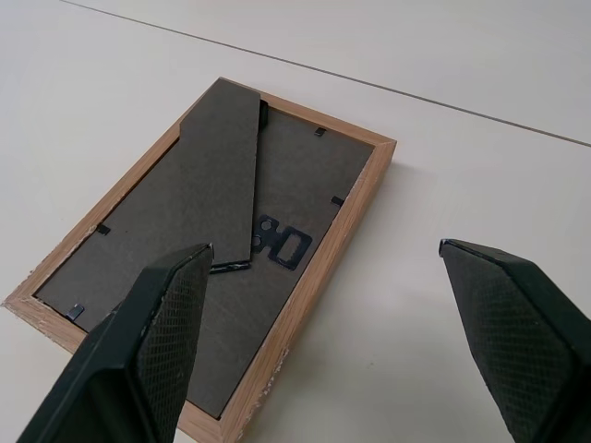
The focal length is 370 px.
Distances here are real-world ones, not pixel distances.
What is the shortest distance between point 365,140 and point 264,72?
0.346 ft

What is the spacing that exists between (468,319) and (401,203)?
0.376 ft

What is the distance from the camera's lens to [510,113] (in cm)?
22.8

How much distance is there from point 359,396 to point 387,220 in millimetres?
88

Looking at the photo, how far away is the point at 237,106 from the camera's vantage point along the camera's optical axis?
206 mm

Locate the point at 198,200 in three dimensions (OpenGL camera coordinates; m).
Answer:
(-0.045, 0.010, -0.177)

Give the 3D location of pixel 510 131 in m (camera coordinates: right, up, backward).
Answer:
(0.134, 0.055, -0.221)

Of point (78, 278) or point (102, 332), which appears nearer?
point (102, 332)

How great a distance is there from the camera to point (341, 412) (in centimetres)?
14.6

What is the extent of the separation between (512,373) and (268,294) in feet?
0.318

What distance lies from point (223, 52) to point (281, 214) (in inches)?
6.50

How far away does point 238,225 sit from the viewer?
0.552ft

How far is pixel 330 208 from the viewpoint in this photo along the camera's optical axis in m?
0.174

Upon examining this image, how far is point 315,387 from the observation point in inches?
5.96

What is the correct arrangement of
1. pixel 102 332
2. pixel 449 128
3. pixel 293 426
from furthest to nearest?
pixel 449 128, pixel 293 426, pixel 102 332

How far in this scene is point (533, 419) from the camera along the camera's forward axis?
6.4cm

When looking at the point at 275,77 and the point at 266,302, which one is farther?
the point at 275,77

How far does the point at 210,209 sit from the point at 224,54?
0.500 ft

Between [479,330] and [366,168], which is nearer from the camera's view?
[479,330]

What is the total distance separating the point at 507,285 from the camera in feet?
0.234

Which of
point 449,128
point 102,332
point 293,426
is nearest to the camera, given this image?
point 102,332

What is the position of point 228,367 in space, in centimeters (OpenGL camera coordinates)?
(-2.3, -5.5, -13.6)

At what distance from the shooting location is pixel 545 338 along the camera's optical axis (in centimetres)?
6.1
